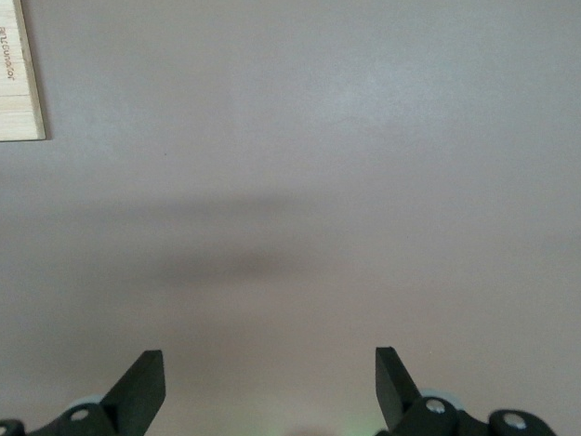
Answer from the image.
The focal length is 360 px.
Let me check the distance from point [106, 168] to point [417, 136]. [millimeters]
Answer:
477 mm
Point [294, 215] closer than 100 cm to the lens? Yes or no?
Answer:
Yes
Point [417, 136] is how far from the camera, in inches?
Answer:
20.6 in
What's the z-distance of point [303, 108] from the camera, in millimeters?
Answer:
524 mm
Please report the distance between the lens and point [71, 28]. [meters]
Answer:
0.520 m
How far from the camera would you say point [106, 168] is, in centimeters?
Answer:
56.3 cm
